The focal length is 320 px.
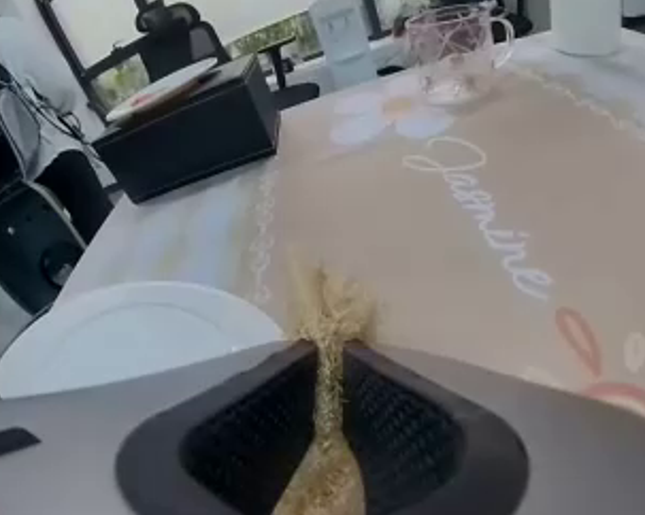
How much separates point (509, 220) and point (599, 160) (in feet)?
0.302

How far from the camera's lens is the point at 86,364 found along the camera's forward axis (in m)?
0.212

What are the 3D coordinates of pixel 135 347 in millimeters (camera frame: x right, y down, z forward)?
(-127, 66, 207)

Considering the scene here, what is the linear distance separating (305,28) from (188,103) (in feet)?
7.979

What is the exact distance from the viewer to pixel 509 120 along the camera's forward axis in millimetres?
241

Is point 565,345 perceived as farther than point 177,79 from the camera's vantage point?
No

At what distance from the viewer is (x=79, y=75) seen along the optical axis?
84.50 inches

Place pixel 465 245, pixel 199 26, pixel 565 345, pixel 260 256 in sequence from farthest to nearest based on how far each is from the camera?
1. pixel 199 26
2. pixel 260 256
3. pixel 465 245
4. pixel 565 345

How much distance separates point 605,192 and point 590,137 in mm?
68

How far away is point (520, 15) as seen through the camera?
146.1 centimetres

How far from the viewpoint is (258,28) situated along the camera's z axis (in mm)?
2080

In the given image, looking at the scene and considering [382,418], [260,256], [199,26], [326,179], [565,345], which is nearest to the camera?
[382,418]

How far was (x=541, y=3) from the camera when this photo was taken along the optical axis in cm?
138.8

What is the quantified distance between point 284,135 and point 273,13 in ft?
7.817

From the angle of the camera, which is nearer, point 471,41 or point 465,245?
point 465,245

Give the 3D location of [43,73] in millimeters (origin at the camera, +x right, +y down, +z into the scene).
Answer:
(-2295, -1349, 1845)

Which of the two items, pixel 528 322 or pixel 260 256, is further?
pixel 260 256

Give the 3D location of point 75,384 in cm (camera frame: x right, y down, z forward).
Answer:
(-17.6, 9.9, 20.2)

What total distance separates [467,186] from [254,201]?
183 millimetres

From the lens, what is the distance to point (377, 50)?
78.33 inches

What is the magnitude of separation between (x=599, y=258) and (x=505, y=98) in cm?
20.5

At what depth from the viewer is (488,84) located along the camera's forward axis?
27.9 cm

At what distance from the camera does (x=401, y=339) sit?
15.9cm
